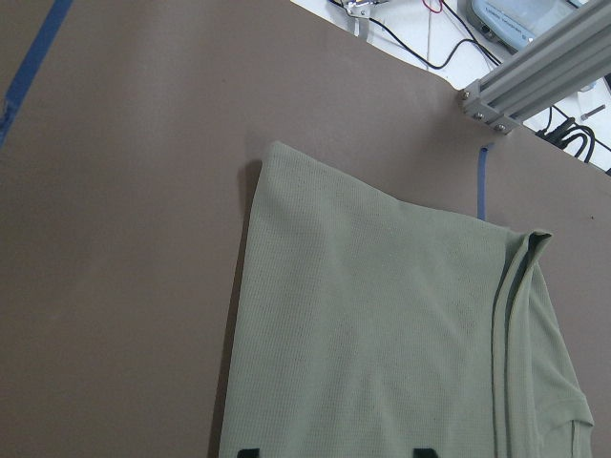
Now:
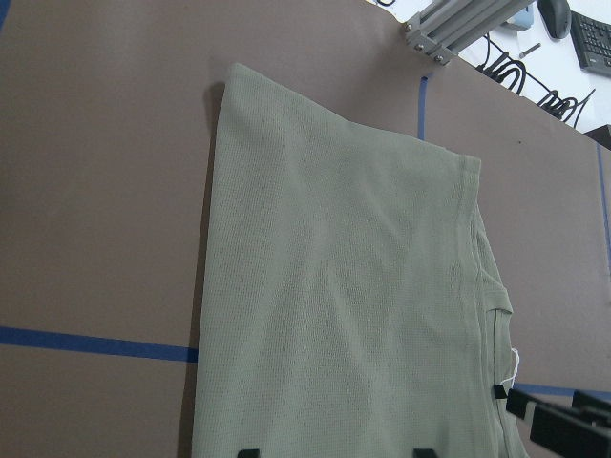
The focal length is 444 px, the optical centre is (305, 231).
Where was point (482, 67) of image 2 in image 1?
[543, 132]
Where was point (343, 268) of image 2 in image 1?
[392, 377]
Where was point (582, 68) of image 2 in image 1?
out of view
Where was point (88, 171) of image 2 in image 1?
[101, 269]
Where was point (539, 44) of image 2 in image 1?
[604, 105]
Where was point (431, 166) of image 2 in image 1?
[494, 249]
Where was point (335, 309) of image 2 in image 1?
[382, 430]
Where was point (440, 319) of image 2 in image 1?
[508, 438]
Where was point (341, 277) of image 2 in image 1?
[389, 388]
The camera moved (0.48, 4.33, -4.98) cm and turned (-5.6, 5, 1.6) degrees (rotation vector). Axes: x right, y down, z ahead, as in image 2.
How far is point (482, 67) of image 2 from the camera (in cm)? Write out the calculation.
Match in image 1: (543, 132)
Lens distortion: small
Without the rotation = (543, 132) rotated by (5.6, -5, -1.6) degrees = (497, 84)
Disparity in y = 84 - 67 = 17 px
Pixels from centre = 84 - 231 = -147 px
Depth = (focal length · move down - pixels from centre · move ahead) / disparity = (444 · 4.33 - (-147) · (-4.98)) / 17 = (1922.52 - 732.06) / 17 = 1190.46 / 17 = 70.0 cm
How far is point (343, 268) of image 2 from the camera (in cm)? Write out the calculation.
Match in image 1: (392, 377)
Lens distortion: small
Without the rotation = (392, 377) rotated by (5.6, -5, -1.6) degrees = (354, 327)
Disparity in y = 327 - 268 = 59 px
Pixels from centre = 327 - 231 = 96 px
Depth = (focal length · move down - pixels from centre · move ahead) / disparity = (444 · 4.33 - 96 · (-4.98)) / 59 = (1922.52 - (-478.08)) / 59 = 2400.6 / 59 = 40.7 cm
